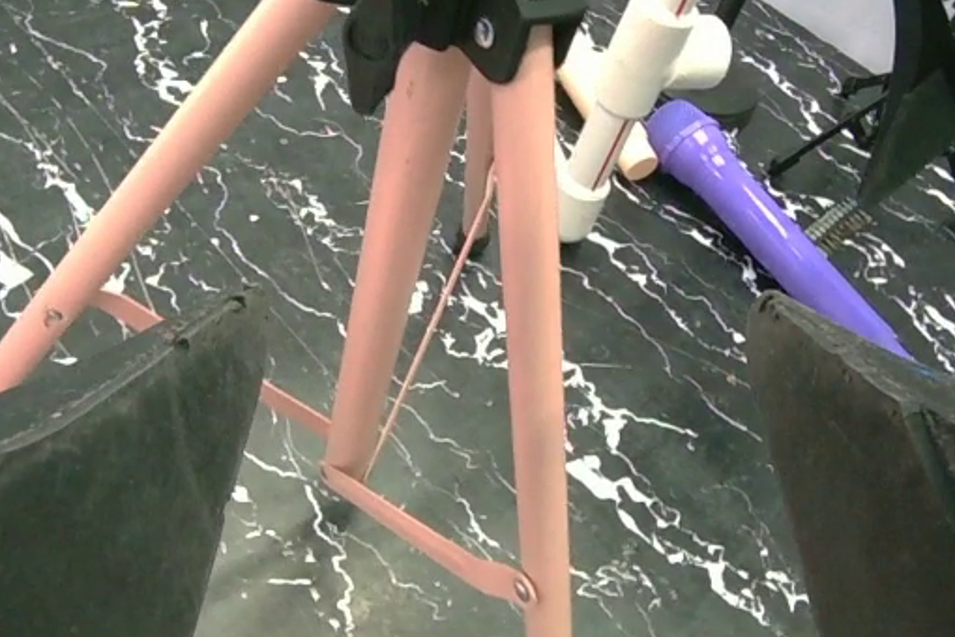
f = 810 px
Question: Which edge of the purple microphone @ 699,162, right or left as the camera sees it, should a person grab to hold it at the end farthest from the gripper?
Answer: Right.

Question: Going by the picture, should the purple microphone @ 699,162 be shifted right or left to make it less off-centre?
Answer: Left.

